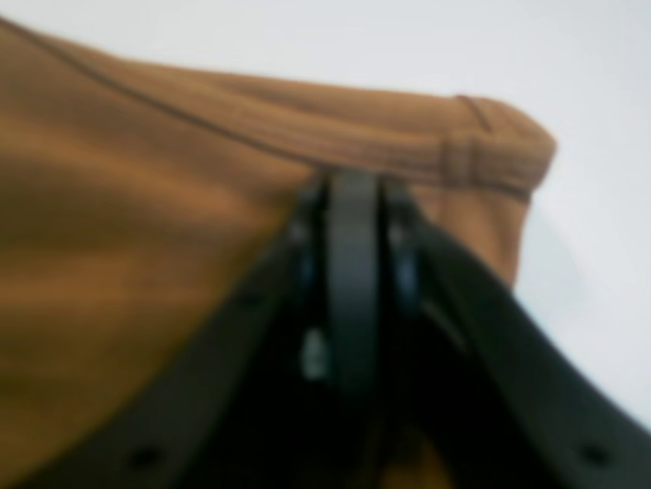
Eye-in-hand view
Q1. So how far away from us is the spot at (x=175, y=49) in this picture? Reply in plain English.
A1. In this image, the depth of the spot at (x=175, y=49) is roughly 133 mm.

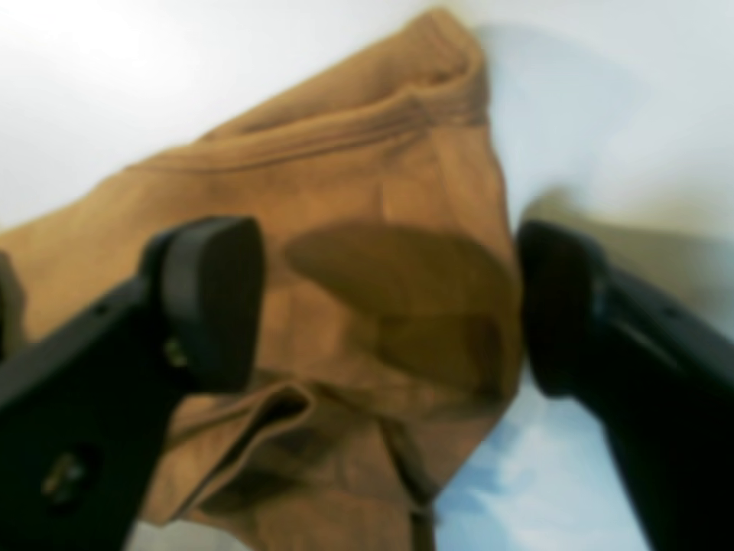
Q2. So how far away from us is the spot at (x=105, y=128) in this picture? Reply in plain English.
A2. In this image, the depth of the spot at (x=105, y=128) is roughly 162 mm.

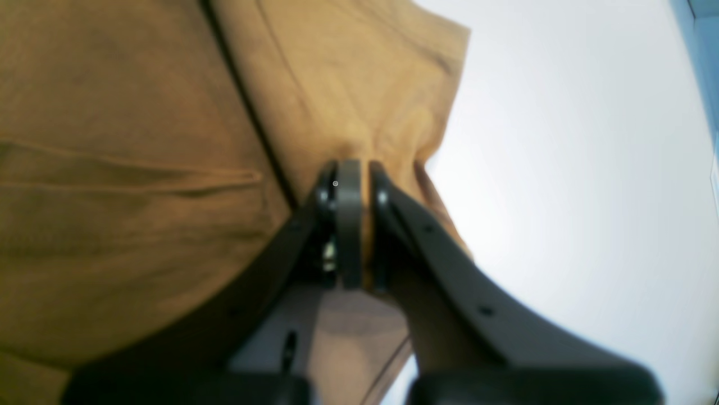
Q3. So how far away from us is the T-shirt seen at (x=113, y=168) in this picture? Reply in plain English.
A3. In this image, the depth of the T-shirt seen at (x=113, y=168) is roughly 96 mm.

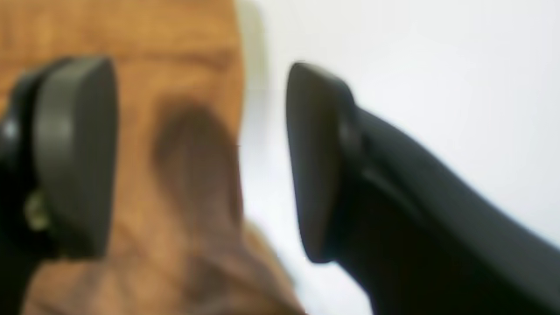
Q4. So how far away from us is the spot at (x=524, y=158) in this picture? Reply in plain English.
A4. In this image, the depth of the spot at (x=524, y=158) is roughly 163 mm.

